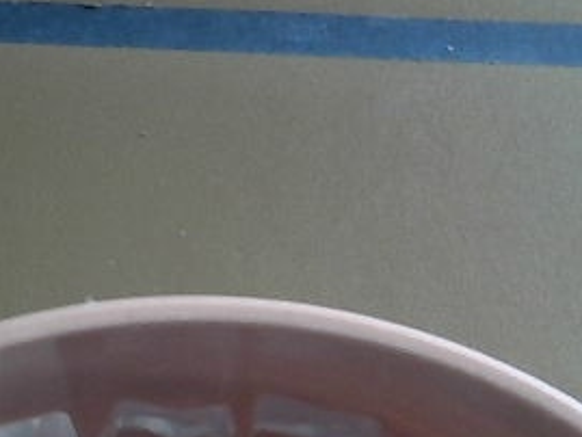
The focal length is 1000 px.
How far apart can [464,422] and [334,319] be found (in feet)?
0.117

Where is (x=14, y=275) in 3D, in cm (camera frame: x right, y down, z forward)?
(-6.4, 1.3, 22.6)

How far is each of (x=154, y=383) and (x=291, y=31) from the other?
10.3 cm

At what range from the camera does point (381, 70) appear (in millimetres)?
247

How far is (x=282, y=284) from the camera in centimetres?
23.6

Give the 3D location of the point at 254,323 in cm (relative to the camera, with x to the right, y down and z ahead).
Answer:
(-0.5, 1.4, 13.4)

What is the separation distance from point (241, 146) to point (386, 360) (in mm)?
106

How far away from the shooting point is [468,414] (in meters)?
0.153

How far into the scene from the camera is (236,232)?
0.236m

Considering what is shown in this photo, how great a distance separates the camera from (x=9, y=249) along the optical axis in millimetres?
226

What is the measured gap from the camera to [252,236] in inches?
9.30

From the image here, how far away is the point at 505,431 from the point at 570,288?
10.1 cm

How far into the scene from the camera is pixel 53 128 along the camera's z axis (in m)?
0.232

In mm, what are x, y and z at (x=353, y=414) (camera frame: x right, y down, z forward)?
(11, 35, 178)

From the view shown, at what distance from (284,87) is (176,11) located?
31mm

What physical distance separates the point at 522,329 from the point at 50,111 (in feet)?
0.400

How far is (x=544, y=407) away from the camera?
13.9 cm

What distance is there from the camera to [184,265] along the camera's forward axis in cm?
23.3
